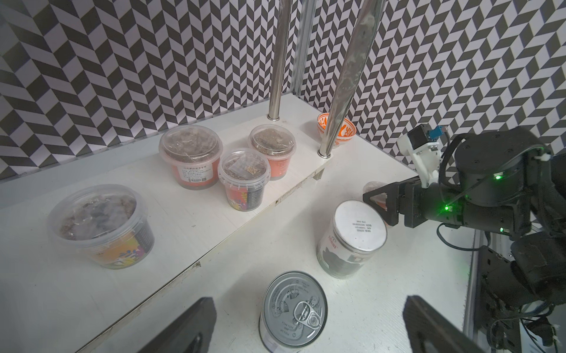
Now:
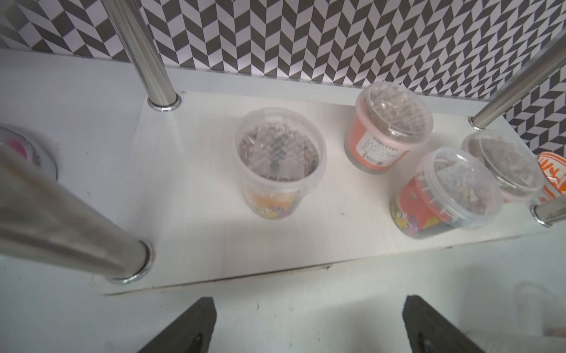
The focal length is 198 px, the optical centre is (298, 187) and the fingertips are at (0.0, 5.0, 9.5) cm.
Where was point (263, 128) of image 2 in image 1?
[78, 209]
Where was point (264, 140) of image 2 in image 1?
[84, 215]
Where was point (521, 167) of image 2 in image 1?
[282, 138]
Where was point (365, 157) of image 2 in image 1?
[191, 181]
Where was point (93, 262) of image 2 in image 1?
out of view
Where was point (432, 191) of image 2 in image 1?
[228, 180]
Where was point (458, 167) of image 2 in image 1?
[242, 158]
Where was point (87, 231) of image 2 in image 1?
out of view
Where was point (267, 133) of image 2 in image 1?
[84, 210]
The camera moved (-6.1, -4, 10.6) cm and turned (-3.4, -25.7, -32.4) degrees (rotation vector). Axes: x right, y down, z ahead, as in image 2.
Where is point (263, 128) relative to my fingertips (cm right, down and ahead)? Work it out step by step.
Match in image 1: (78, 209)
Lens distortion: small
With the camera's turn undone = (78, 209) rotated by (3.4, 25.7, 32.4) degrees = (230, 125)
Disparity in x = 230 - 263 = -33 px
Pixels from centre = 230 - 298 = -68 px
Depth = (focal length * move right - pixels from centre * move ahead) / disparity = (198 * (-6.1) - (-68) * 10.6) / (-33) = (-1207.8 - (-720.8)) / (-33) = -487 / (-33) = 14.8 cm
Right of the camera: about -2.6 cm
Down from the camera: about -4.1 cm
From the fingertips = (right, down, depth) - fingertips = (-2.6, -4.1, 14.8) - (0.0, 5.0, 9.5) = (-2.6, -9.1, 5.3) cm
Between the fingers? no
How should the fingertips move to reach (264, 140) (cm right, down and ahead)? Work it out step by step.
Match in image 1: (84, 215)
Lens distortion: small
With the camera's turn undone = (84, 215) rotated by (3.4, 25.7, 32.4) degrees = (231, 130)
Disparity in x = 231 - 264 = -33 px
Pixels from centre = 231 - 298 = -67 px
Depth = (focal length * move right - pixels from centre * move ahead) / disparity = (198 * (-6.1) - (-67) * 10.6) / (-33) = (-1207.8 - (-710.2)) / (-33) = -497.6 / (-33) = 15.1 cm
Right of the camera: about -2.5 cm
Down from the camera: about -3.4 cm
From the fingertips = (right, down, depth) - fingertips = (-2.5, -3.4, 15.1) - (0.0, 5.0, 9.5) = (-2.5, -8.4, 5.6) cm
Between the fingers? no
